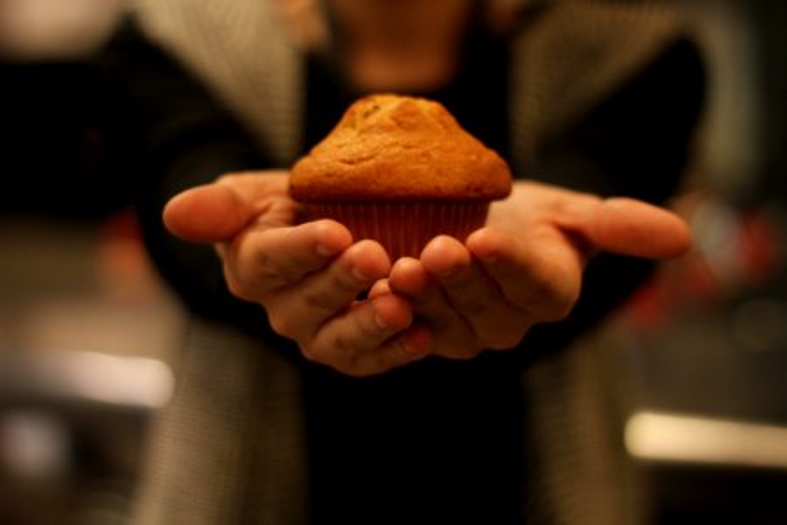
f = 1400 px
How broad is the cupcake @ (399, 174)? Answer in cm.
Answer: 8.0
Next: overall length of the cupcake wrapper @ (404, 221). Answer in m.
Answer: 0.064
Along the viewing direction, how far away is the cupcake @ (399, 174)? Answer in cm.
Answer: 51.2
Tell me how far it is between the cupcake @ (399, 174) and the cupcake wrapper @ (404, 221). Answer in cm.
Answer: 1.8
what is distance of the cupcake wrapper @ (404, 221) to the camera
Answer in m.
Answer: 0.510
